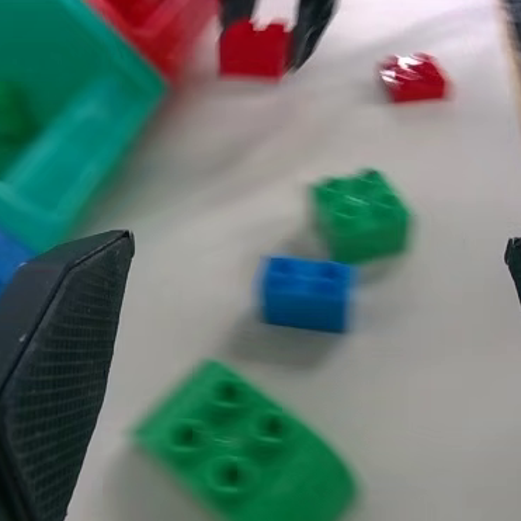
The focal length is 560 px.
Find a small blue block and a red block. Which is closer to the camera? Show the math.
Small blue block: at (305, 294), depth ≈ 19.0 cm
Red block: at (412, 79), depth ≈ 30.6 cm
Compare the depths: 19.0 < 30.6
Answer: small blue block
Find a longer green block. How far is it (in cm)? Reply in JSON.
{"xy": [24, 118], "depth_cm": 28.6}
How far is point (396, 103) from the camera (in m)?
0.306
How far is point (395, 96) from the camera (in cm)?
30.4
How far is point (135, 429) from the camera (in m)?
0.174
